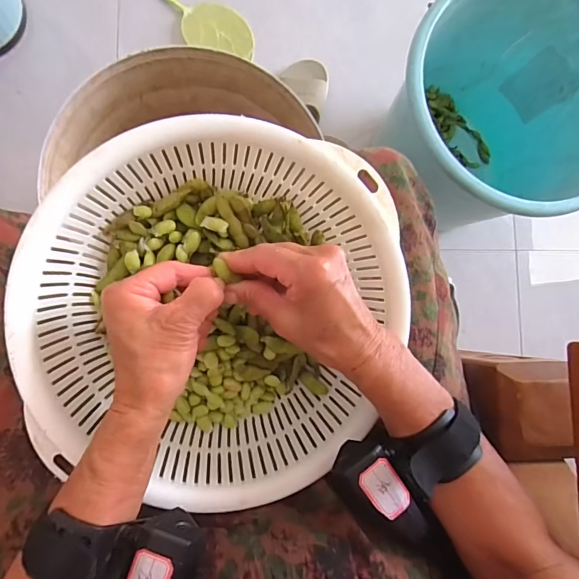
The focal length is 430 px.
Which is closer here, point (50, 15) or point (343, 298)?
point (343, 298)

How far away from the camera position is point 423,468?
0.256m

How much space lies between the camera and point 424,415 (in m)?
0.275

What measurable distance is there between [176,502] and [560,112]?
0.800 metres

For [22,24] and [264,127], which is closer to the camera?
[264,127]

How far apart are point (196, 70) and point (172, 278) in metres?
0.312

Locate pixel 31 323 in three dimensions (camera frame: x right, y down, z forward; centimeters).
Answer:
(-17.3, 2.3, 28.3)

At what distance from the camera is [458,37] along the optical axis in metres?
0.686

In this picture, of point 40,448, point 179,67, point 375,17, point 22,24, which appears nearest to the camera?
point 40,448

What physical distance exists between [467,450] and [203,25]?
0.855m

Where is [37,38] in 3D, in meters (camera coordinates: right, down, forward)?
(-0.466, -0.463, 0.779)

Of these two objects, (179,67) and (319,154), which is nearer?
(319,154)

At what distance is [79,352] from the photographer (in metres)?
0.330

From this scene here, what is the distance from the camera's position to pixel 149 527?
249mm

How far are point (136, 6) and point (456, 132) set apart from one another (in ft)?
2.195

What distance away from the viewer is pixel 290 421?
36.6 centimetres

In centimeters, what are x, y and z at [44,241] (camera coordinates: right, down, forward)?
(-16.2, -3.2, 27.9)

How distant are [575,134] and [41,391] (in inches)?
31.84

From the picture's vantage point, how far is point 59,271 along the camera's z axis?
30.5 cm

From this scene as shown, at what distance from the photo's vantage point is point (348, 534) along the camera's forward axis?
28.2cm

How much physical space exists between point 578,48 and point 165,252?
0.696 m

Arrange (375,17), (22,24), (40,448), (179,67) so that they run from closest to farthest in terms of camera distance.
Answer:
1. (40,448)
2. (179,67)
3. (22,24)
4. (375,17)

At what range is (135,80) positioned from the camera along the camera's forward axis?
1.549ft
